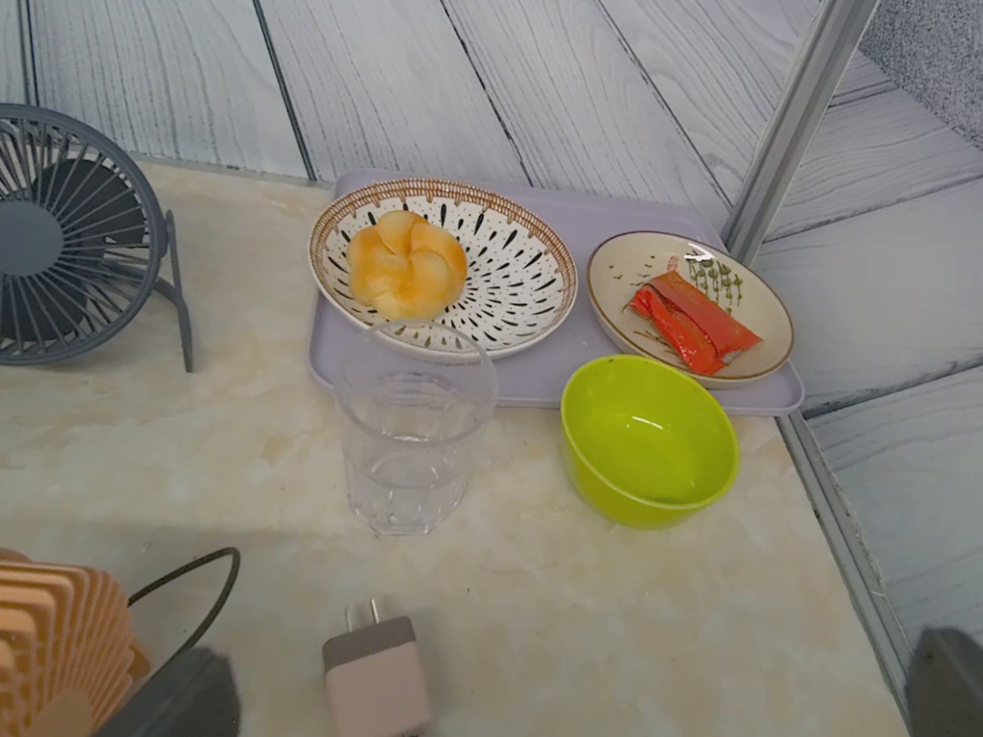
1. Q: how far are the fingertips from the fan @ x=8, y=239?
(A) 77 cm (B) 37 cm (C) 18 cm (D) 9 cm
(B)
